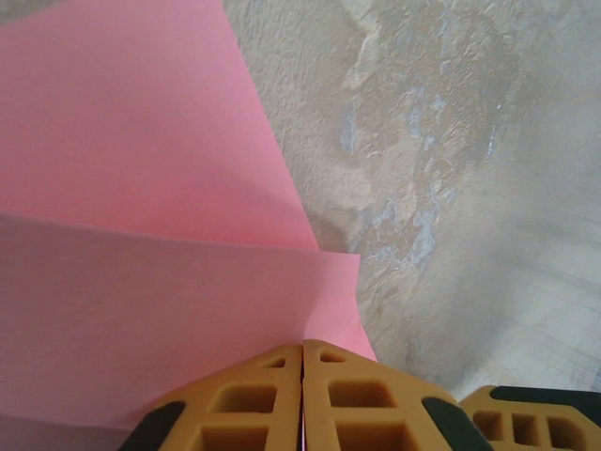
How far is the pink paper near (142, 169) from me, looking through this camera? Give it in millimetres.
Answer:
57 millimetres
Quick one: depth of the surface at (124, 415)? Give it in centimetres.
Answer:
6.7 centimetres
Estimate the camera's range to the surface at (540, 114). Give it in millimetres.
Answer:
142 millimetres
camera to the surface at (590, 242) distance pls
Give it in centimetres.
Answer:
26.0 centimetres
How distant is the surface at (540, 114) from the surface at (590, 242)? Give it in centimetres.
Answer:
17.4 centimetres
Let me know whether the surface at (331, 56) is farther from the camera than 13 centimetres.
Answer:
no
